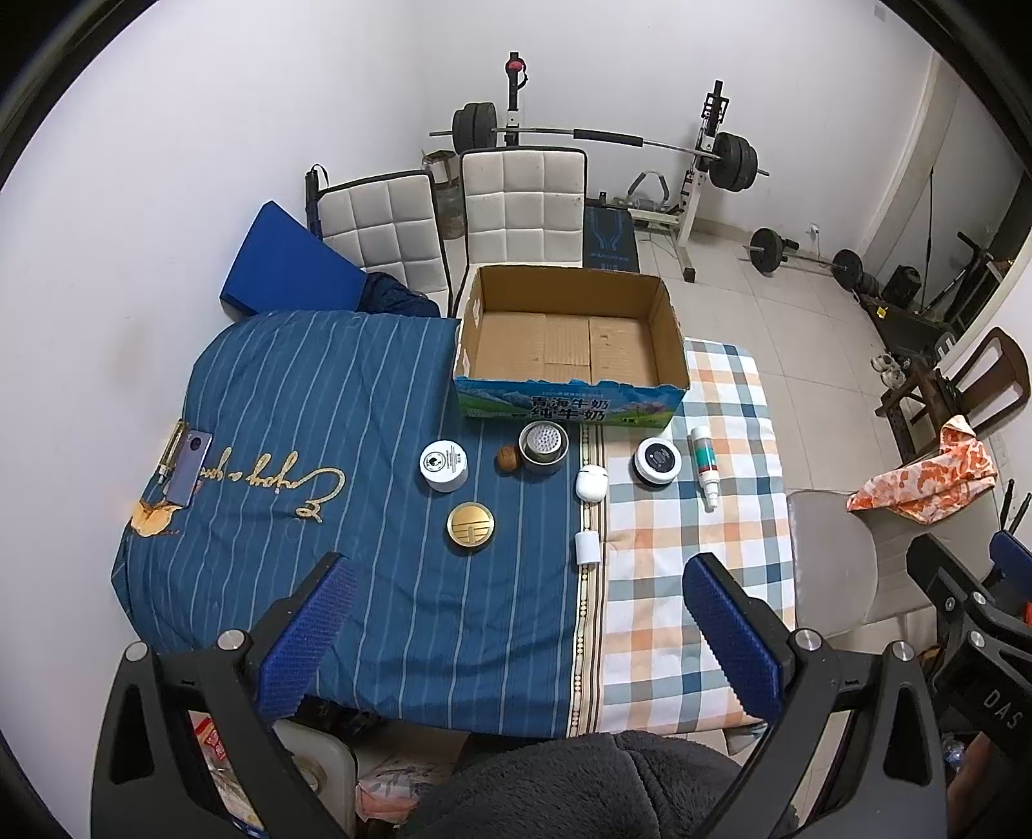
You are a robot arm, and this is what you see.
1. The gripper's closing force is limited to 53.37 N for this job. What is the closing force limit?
The closing force limit is 53.37 N.
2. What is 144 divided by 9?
It is 16.
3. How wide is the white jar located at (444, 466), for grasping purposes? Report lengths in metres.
About 0.070 metres.
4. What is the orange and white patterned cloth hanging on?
The orange and white patterned cloth is hanging on a chair.
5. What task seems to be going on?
Packing
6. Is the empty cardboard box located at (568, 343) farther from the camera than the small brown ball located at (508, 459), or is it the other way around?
The empty cardboard box is deeper.
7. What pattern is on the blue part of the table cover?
Stripes
